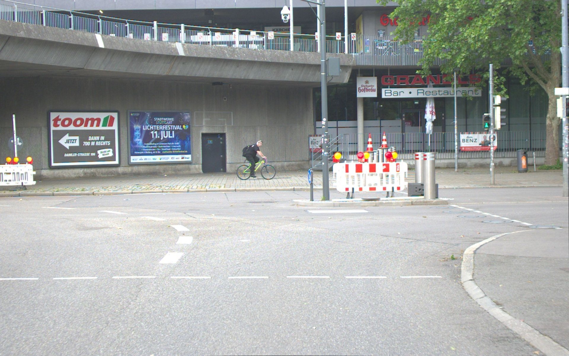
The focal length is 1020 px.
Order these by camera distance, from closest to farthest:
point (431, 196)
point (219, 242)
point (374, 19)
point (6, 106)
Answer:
1. point (219, 242)
2. point (431, 196)
3. point (6, 106)
4. point (374, 19)

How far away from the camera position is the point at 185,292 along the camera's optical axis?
36.7 ft

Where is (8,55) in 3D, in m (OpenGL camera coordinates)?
(-10.92, 4.72, -40.44)

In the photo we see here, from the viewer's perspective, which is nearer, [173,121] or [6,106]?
[6,106]

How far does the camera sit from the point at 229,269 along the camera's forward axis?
1344 cm

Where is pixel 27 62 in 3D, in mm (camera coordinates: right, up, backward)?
(-10528, 4567, -41897)

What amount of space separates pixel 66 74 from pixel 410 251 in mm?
33904

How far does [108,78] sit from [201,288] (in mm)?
40036

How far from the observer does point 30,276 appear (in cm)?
1266

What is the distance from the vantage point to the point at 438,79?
55691 mm

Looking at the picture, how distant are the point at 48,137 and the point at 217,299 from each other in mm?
39468

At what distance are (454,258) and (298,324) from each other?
618cm

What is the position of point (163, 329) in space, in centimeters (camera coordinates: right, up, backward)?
(-103, -133, -878)

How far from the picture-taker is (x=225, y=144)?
54.8 metres

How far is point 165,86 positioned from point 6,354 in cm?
4509

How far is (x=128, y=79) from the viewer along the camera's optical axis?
50844 millimetres

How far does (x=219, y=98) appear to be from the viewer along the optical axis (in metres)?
54.2

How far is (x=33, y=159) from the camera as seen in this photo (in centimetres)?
4855

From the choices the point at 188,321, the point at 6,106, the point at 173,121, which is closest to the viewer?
the point at 188,321

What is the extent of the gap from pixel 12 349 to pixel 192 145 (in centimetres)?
4537

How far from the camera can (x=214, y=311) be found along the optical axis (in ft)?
32.5

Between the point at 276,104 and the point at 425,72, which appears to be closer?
the point at 425,72

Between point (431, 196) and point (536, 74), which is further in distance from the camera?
point (536, 74)
